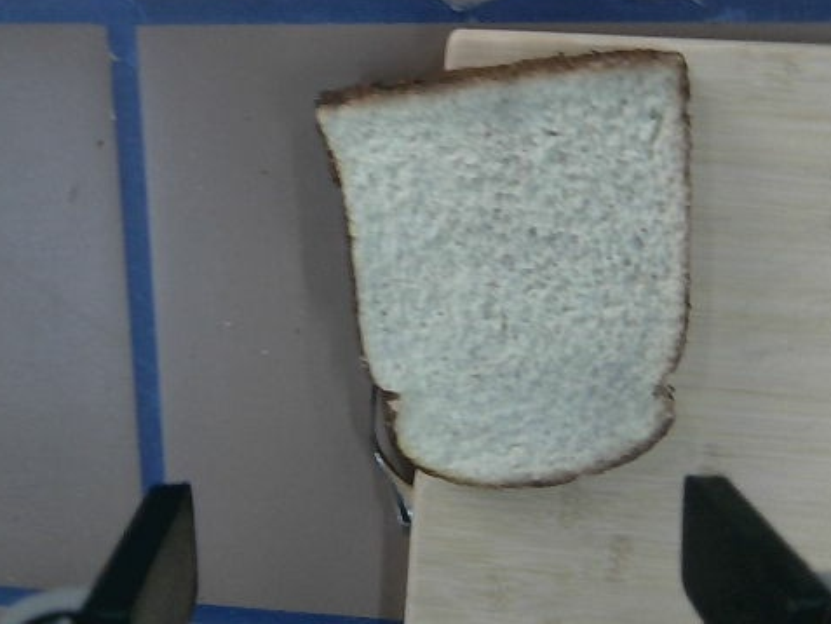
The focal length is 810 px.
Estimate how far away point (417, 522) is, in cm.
29.0
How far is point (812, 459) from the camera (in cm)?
26.7
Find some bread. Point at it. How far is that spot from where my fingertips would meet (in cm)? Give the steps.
Where the fingertips would meet: pixel (432, 497), depth ≈ 16.0 cm
Bread: pixel (518, 196), depth ≈ 23.7 cm
Forward = object depth − fingertip depth = 23.7 − 16.0 = 7.7 cm
Right of the fingertips ≈ 3.1 cm
Down from the fingertips ≈ -6.0 cm
Total distance = √(forward² + right² + down²) = √(7.7² + 3.1² + (-6.0)²) = 10.2 cm
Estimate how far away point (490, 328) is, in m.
0.248
